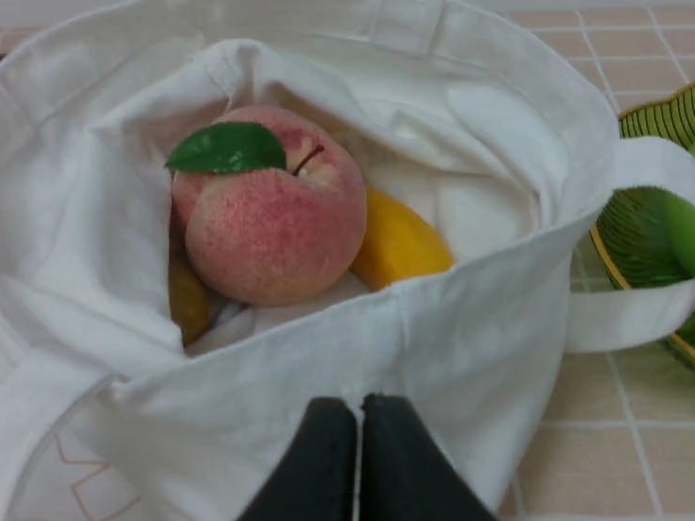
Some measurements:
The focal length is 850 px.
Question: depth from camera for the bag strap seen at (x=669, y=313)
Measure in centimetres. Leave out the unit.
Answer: 28.8

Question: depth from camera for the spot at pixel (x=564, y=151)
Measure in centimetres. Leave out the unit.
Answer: 30.5

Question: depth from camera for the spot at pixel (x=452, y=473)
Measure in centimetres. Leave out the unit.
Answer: 9.3

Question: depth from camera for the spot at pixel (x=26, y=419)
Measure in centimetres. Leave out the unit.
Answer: 19.4

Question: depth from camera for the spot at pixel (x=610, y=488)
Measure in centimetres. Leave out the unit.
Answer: 30.5

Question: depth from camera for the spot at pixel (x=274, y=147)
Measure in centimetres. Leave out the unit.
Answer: 31.9

